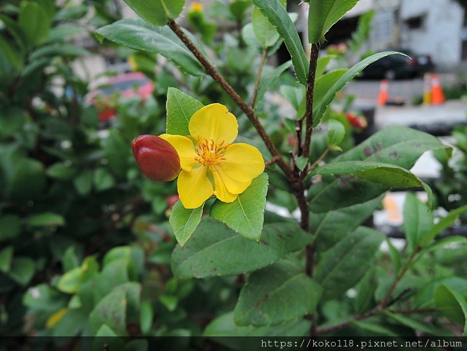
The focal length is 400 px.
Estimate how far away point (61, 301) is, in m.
0.251
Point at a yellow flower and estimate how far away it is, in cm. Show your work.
Pixel: (213, 157)
Edges: (212, 103), (220, 199)
Size in the image = √((220 − 212)² + (199 − 103)²) = 96 px
True size ≈ 3.3 cm
Depth = focal length × true size / size in the image = 400 × 3.3 / 96 = 13.8 cm
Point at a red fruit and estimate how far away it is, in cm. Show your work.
Pixel: (156, 157)
Edges: (135, 137), (176, 177)
Size in the image = √((176 − 135)² + (177 − 137)²) = 57 px
True size ≈ 1.8 cm
Depth = focal length × true size / size in the image = 400 × 1.8 / 57 = 12.6 cm
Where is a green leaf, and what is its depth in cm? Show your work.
Pixel: (235, 249)
Edges: (172, 259), (312, 236)
Size in the image = √((312 − 172)² + (259 − 236)²) = 142 px
True size ≈ 5.7 cm
Depth = focal length × true size / size in the image = 400 × 5.7 / 142 = 16.1 cm
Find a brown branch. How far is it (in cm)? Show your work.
Pixel: (233, 96)
Edges: (171, 20), (292, 178)
Size in the image = √((292 − 171)² + (178 − 20)²) = 199 px
True size ≈ 7.5 cm
Depth = focal length × true size / size in the image = 400 × 7.5 / 199 = 15.1 cm
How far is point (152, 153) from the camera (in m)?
0.126
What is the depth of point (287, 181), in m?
0.160
